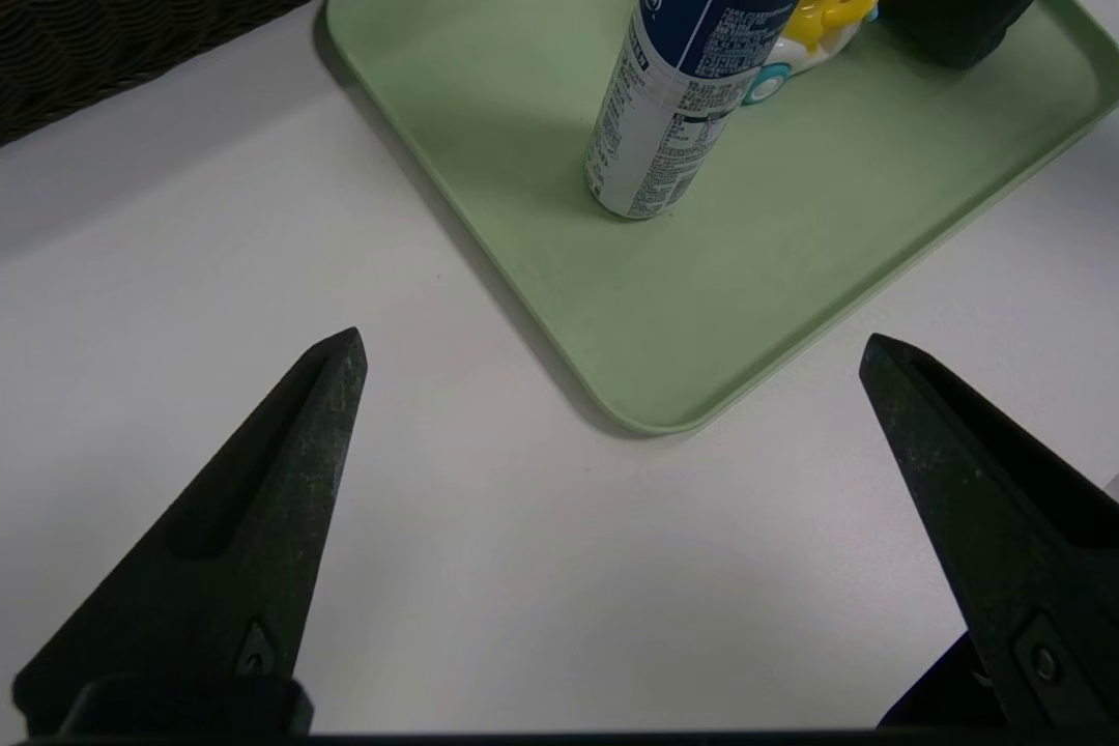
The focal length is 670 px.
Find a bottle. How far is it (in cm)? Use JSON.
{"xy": [699, 42], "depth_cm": 20.6}
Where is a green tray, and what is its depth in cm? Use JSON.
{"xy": [681, 298], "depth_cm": 30.7}
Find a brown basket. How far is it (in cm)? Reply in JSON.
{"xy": [8, 60], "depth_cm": 23.7}
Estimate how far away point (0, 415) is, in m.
0.25
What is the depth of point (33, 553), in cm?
24.2
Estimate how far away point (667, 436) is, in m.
0.29
